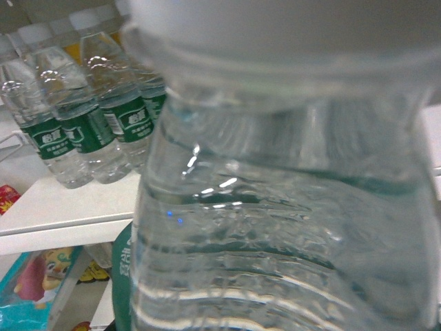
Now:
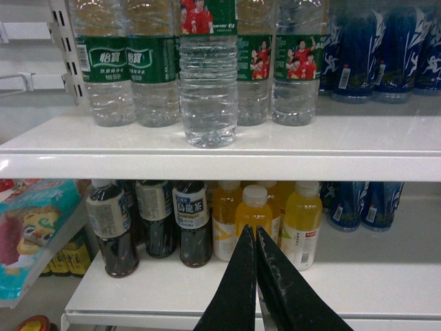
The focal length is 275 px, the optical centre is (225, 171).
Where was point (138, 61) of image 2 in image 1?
[73, 137]
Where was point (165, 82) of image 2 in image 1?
[103, 147]
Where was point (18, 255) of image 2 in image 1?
[43, 291]
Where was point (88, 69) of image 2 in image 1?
[38, 150]
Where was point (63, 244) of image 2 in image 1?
[84, 269]
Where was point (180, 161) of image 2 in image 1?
[120, 225]
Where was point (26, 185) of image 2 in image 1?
hidden
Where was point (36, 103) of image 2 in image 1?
hidden
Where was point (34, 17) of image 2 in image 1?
hidden
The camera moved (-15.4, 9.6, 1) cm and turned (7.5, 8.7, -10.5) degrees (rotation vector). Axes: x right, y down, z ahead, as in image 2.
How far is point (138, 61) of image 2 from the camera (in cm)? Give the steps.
Match in image 1: (73, 137)
Lens distortion: small
Without the rotation = (73, 137) rotated by (-7.5, -8.7, 10.5) degrees = (23, 138)
Parallax in x = 23 - 138 = -115 px
Pixels from centre = 23 - 225 = -202 px
Depth = (focal length · move right - pixels from centre · move ahead) / parallax = (275 · (-15.4) - (-202) · 1) / (-115) = (-4235 - (-202)) / (-115) = -4033 / (-115) = 35.1 cm
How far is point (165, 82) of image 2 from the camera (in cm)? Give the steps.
Match in image 1: (103, 147)
Lens distortion: small
Without the rotation = (103, 147) rotated by (-7.5, -8.7, 10.5) degrees = (54, 155)
Parallax in x = 54 - 165 = -111 px
Pixels from centre = 54 - 225 = -171 px
Depth = (focal length · move right - pixels from centre · move ahead) / parallax = (275 · (-15.4) - (-171) · 1) / (-111) = (-4235 - (-171)) / (-111) = -4064 / (-111) = 36.6 cm
